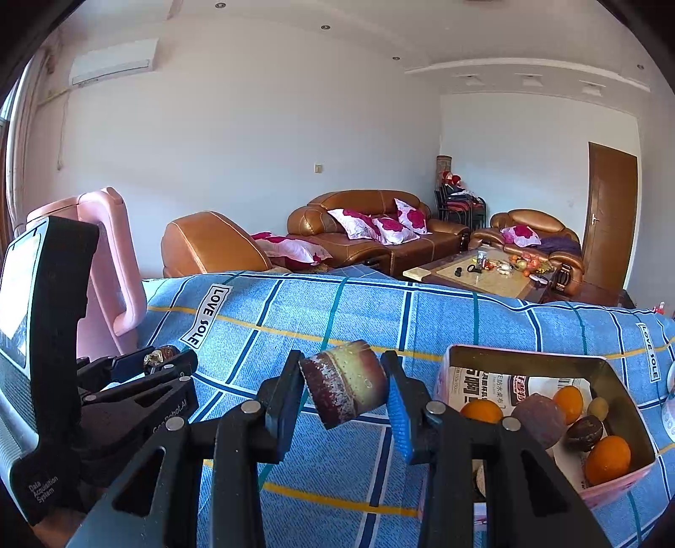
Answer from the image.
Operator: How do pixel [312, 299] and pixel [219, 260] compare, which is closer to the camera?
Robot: Pixel [312, 299].
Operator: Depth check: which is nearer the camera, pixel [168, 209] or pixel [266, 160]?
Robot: Pixel [168, 209].
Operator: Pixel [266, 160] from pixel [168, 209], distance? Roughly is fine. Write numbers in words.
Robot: One thousand one millimetres.
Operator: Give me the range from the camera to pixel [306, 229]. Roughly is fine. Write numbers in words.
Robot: Two thousand two hundred eighty-seven millimetres.
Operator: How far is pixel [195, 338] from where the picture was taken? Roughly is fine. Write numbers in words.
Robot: Two hundred seventy-six millimetres.
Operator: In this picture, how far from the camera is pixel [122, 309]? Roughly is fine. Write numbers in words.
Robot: Two hundred forty-one millimetres.
